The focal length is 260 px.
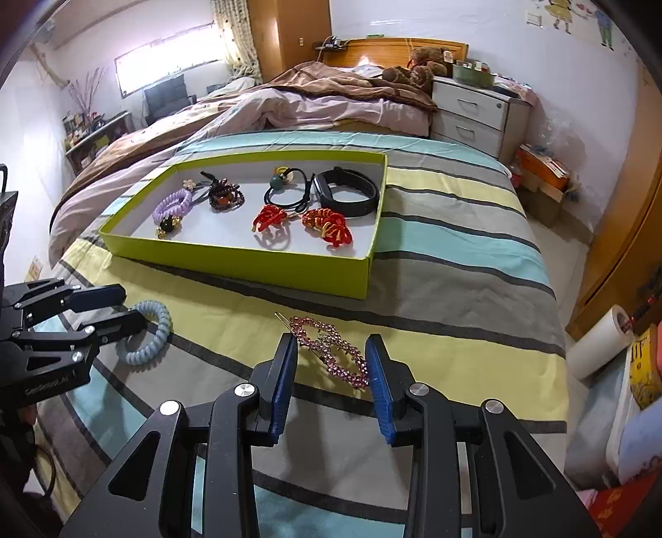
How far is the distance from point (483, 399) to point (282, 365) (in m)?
0.103

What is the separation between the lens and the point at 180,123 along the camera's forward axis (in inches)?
39.50

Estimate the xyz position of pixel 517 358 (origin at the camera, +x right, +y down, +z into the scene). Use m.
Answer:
(0.111, 0.047, 0.114)

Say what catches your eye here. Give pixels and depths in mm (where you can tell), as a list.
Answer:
- black wristband (348, 195): 230 mm
- coil hair tie (159, 331)
- pink rhinestone hair clip (331, 352): 130 mm

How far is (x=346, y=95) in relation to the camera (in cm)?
86.6

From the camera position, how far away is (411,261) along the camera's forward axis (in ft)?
0.554

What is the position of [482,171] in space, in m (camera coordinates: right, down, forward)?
(0.196, -0.136, 0.263)

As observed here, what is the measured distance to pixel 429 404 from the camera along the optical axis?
68 millimetres

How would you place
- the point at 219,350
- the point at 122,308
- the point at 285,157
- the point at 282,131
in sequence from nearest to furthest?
the point at 219,350
the point at 122,308
the point at 285,157
the point at 282,131

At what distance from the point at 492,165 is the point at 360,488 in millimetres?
385

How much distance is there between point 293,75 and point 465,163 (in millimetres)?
2104

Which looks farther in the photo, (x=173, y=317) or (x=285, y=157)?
(x=285, y=157)

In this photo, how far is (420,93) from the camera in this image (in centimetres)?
97.7

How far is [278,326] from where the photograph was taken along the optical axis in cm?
14.7

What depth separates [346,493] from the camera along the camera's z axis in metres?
0.084

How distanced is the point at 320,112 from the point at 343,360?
0.968 meters

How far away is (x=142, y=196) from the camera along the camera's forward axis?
24.2 cm

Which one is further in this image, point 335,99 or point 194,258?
point 335,99
